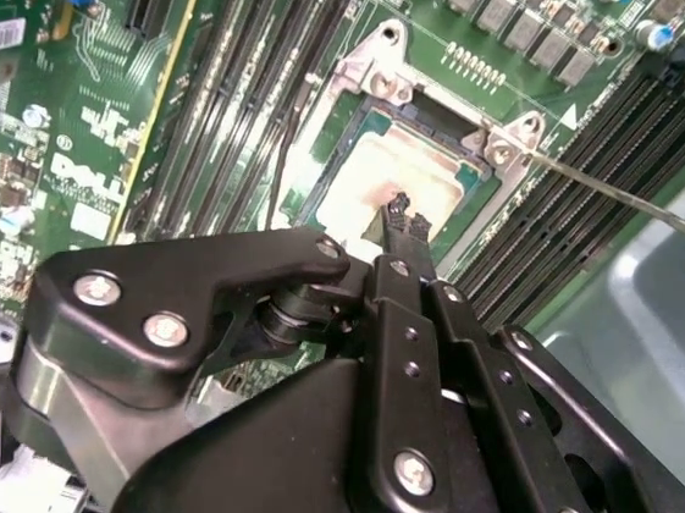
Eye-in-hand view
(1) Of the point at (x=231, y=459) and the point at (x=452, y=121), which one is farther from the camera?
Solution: Looks like the point at (x=452, y=121).
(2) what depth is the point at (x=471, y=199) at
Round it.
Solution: It's roughly 18 centimetres from the lens.
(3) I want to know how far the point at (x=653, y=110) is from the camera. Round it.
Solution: Depth: 15 centimetres.
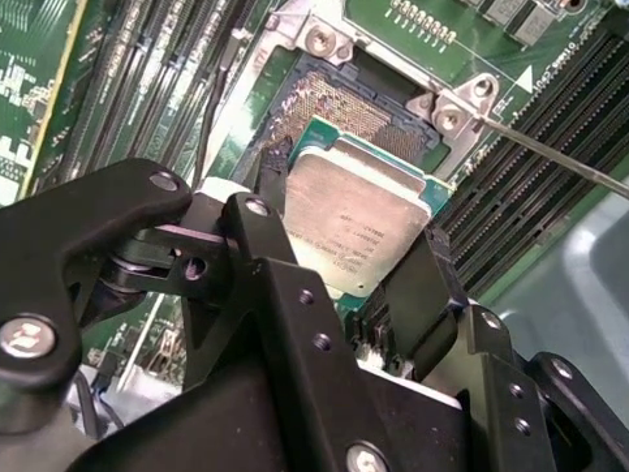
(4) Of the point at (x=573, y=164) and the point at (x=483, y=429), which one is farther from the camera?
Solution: Looks like the point at (x=573, y=164).
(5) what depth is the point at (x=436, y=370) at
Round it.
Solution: It's roughly 12 centimetres from the lens.
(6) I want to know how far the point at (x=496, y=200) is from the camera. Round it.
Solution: Depth: 18 centimetres.
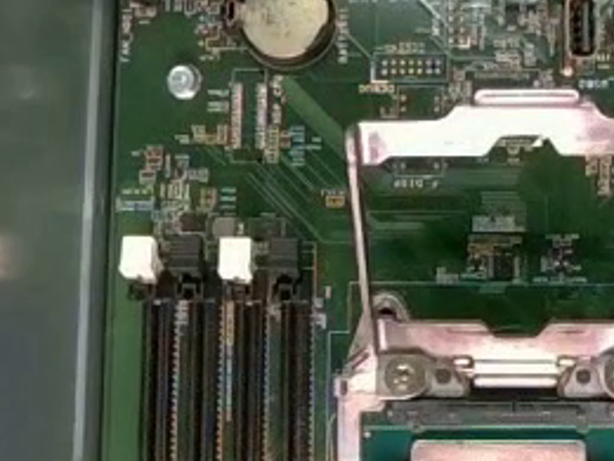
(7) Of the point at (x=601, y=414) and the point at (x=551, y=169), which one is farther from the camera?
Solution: Looks like the point at (x=551, y=169).
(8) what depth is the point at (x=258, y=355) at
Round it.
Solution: It's roughly 21 centimetres from the lens.
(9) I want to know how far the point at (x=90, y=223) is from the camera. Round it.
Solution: Depth: 21 centimetres.
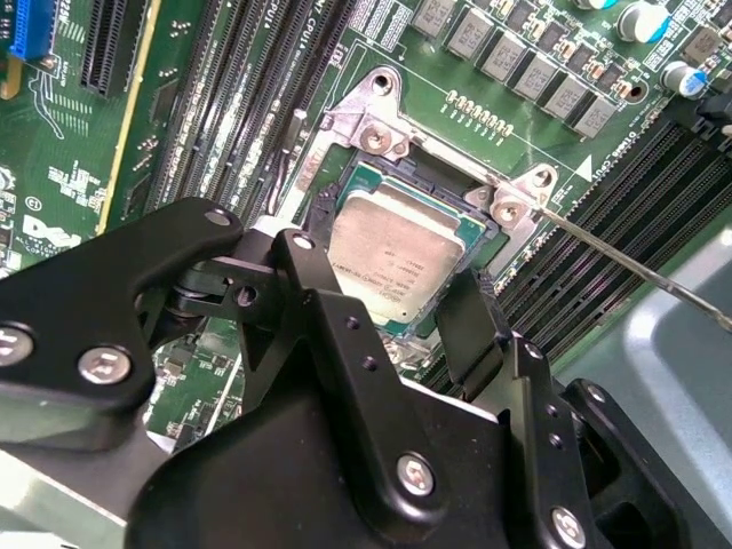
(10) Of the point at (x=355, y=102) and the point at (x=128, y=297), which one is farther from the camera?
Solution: Looks like the point at (x=355, y=102).
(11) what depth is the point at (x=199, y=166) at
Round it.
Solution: It's roughly 14 centimetres from the lens.
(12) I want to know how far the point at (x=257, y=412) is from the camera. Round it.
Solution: Depth: 7 centimetres.
